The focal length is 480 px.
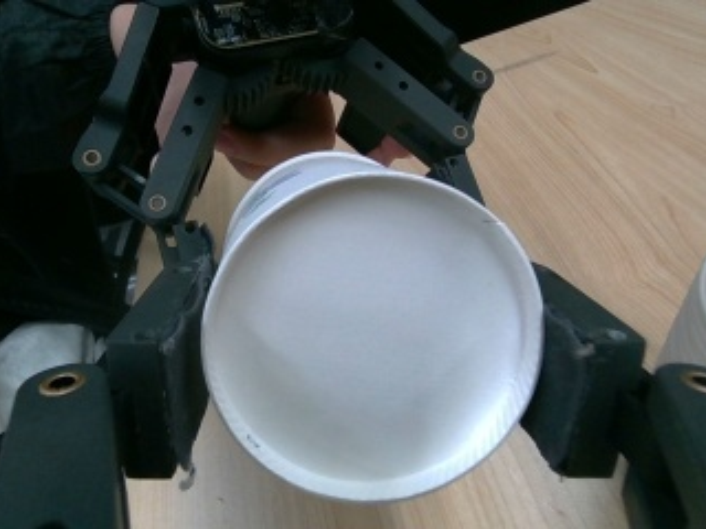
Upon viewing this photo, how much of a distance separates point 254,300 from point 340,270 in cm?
1.5

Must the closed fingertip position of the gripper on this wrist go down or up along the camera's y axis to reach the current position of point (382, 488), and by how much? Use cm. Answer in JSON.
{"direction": "down", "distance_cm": 3.0}

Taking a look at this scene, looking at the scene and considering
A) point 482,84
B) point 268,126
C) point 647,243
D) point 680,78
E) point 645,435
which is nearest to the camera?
point 645,435

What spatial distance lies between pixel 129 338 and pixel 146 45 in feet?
0.347

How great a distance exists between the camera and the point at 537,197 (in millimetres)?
326

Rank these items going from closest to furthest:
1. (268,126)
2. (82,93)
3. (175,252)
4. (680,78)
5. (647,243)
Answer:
(175,252), (268,126), (82,93), (647,243), (680,78)

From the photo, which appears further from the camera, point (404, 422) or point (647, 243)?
point (647, 243)

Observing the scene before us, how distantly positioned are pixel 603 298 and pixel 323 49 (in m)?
0.201

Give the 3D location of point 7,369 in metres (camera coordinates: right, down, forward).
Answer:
(-0.213, 0.065, 0.277)

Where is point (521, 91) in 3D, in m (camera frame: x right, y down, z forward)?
(0.141, -0.146, 0.416)

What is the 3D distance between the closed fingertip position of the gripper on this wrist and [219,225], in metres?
0.290

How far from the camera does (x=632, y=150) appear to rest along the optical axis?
338mm

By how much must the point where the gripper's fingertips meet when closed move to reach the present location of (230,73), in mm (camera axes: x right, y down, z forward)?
(-37, -65, 32)

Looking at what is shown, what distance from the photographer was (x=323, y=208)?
7.5 centimetres

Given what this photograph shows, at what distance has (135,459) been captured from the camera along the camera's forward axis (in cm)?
6.9

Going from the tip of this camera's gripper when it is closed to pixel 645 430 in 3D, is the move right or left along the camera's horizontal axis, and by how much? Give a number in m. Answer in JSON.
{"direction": "right", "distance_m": 0.041}

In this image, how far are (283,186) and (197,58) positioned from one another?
0.086 meters

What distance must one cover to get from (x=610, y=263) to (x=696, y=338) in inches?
5.56

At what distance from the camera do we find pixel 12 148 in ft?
0.872

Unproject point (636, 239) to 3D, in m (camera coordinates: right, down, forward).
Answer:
(0.161, -0.014, 0.286)

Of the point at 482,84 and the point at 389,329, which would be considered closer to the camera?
the point at 389,329

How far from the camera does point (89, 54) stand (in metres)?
0.245

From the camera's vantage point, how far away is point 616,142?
1.141ft

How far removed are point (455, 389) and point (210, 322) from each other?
0.136 feet

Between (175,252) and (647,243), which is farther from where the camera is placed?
(647,243)

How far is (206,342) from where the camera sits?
0.244 ft

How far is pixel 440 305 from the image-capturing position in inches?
3.13
